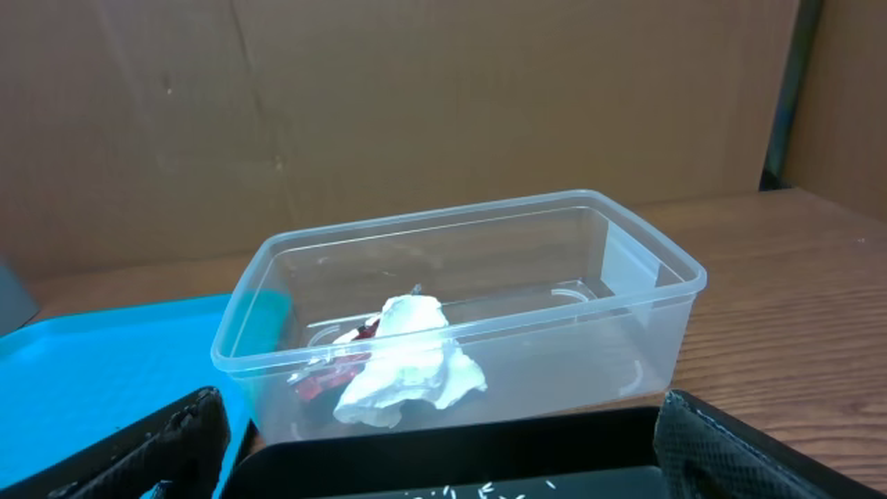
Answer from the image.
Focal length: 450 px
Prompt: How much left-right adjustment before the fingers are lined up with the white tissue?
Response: That's 0.011 m left.

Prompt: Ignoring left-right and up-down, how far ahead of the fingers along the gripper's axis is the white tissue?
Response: It's 0.155 m.

